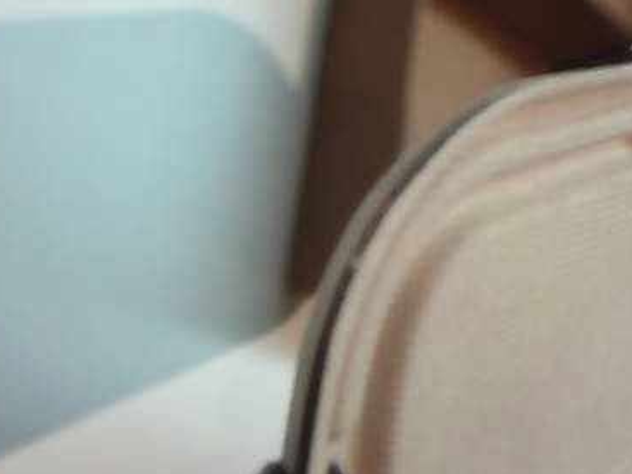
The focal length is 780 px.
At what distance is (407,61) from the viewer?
0.329 m

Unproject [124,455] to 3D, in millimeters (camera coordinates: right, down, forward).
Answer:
(-67, 77, 292)

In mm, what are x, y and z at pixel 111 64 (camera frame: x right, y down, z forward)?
(-77, -66, 300)

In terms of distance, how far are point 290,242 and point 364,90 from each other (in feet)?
0.248

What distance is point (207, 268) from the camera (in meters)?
0.324

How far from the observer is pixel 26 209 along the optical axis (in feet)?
0.910

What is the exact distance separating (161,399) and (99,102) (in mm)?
113

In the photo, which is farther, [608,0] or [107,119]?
[608,0]

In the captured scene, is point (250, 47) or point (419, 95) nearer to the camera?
point (250, 47)

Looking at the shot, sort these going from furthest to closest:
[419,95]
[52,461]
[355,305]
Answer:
1. [419,95]
2. [52,461]
3. [355,305]

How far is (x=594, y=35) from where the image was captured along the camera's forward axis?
0.471m

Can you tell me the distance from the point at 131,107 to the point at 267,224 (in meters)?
0.079

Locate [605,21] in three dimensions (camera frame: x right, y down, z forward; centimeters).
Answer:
(17.4, -13.0, 45.4)

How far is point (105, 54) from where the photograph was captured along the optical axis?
299mm

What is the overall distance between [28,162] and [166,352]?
0.281 feet

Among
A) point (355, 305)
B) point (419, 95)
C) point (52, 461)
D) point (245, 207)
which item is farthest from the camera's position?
point (419, 95)

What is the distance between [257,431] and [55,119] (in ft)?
0.495

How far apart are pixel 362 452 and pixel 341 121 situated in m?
0.250

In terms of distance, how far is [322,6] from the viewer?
0.373 meters

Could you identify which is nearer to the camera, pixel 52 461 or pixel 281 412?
pixel 52 461

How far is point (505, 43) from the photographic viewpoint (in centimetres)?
47.6

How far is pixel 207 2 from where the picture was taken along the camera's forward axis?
33.0cm

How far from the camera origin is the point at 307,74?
36.5cm
